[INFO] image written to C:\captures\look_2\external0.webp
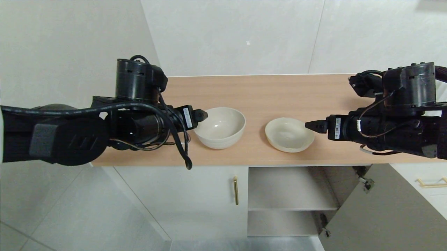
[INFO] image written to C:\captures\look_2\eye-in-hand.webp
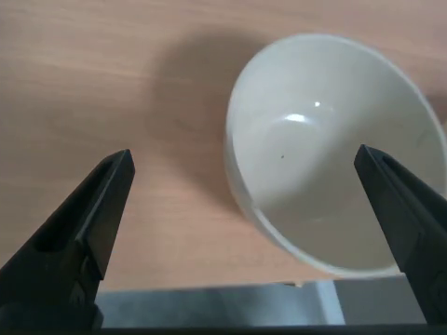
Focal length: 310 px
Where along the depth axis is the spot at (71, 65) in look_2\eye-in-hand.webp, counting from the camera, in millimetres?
184 mm
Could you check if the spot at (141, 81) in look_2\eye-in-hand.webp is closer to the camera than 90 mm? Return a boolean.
False
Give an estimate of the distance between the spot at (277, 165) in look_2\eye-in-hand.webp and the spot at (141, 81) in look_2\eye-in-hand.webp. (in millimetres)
104 mm
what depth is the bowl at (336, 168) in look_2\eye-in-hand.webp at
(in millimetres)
214 mm
